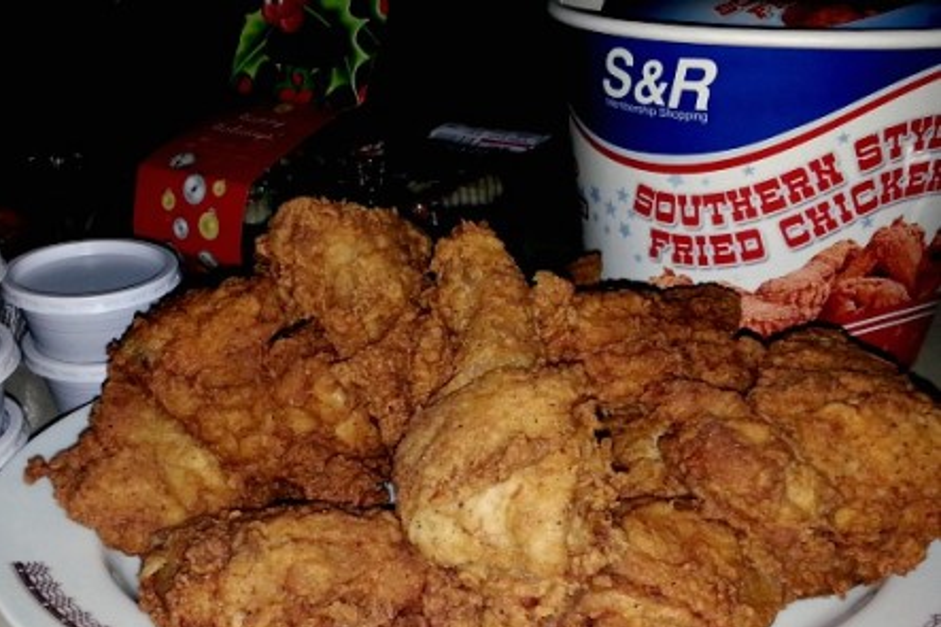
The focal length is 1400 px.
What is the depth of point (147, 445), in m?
0.495
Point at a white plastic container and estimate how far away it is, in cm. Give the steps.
Location: (88, 292)
Edge pixels: (22, 313), (177, 264)
Size in pixels = sqrt((177 - 22)^2 + (313 - 264)^2) = 163 px
True size: about 6.7 cm
Distance = focal length * true size / size in pixels = 1400 * 6.7 / 163 = 57.5 cm
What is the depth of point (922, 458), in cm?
45.4
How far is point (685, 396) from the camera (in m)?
0.473
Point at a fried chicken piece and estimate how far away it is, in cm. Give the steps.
Location: (215, 419)
Edge pixels: (28, 470), (355, 394)
Size in pixels = sqrt((355 - 28)^2 + (470 - 394)^2) = 336 px
True size: about 12.0 cm
Distance = focal length * true size / size in pixels = 1400 * 12.0 / 336 = 50.0 cm
